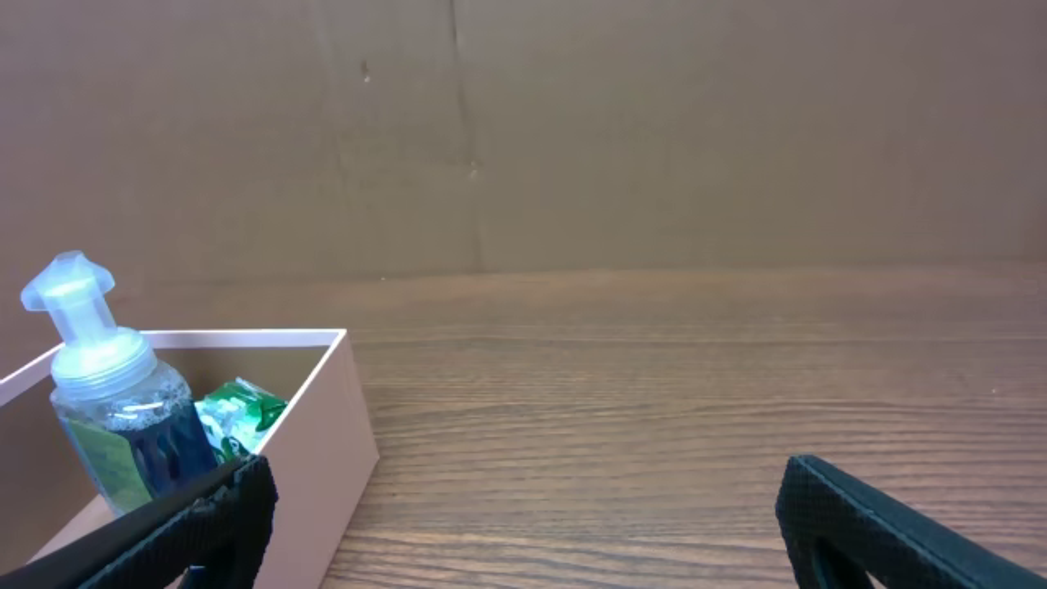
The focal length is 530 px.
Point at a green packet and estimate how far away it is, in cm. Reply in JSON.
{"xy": [241, 409], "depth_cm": 27.6}
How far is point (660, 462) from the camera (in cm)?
34.7
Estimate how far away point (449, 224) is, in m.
0.613
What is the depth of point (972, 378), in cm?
39.8
